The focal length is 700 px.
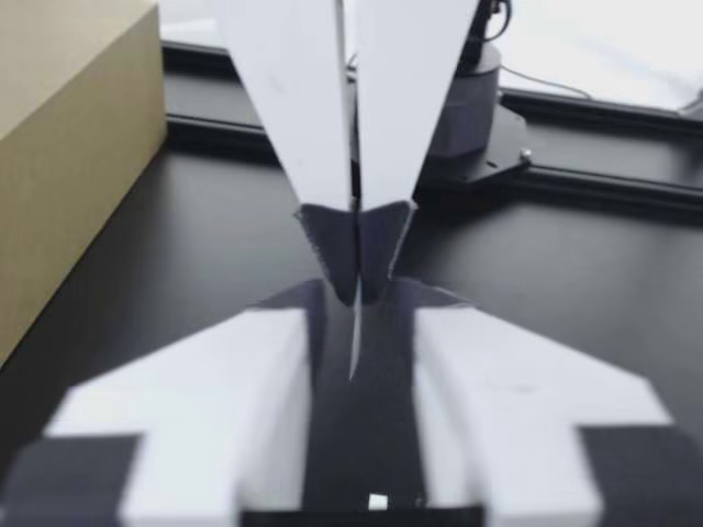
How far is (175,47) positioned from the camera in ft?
2.41

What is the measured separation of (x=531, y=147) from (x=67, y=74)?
0.41 metres

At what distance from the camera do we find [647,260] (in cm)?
53.8

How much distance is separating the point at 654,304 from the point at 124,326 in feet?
1.17

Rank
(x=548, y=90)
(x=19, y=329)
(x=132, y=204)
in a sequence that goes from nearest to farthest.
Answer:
(x=19, y=329), (x=132, y=204), (x=548, y=90)

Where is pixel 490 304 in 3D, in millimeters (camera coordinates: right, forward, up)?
(80, 480, -31)

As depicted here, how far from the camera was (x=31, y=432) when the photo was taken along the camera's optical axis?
362 millimetres

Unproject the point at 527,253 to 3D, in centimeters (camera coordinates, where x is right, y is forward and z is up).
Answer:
(11.7, 53.1, 0.5)

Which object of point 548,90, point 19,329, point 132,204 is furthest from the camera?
point 548,90

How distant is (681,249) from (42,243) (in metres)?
0.46

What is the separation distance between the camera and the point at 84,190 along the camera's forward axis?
1.524ft

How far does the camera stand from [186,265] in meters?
0.48

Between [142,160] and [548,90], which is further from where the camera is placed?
[548,90]

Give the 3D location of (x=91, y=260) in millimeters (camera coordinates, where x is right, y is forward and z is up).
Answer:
(-190, 474, -1)

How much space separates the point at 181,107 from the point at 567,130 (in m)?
0.38

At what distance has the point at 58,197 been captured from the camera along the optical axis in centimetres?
42.8

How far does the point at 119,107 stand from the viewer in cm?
50.2

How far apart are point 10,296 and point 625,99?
641mm

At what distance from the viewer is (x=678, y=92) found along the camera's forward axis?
30.63 inches

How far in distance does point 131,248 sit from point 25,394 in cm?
13.7

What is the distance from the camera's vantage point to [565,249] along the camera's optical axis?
21.21 inches

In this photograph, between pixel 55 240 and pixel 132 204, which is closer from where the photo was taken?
pixel 55 240

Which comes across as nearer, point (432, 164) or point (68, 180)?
point (68, 180)
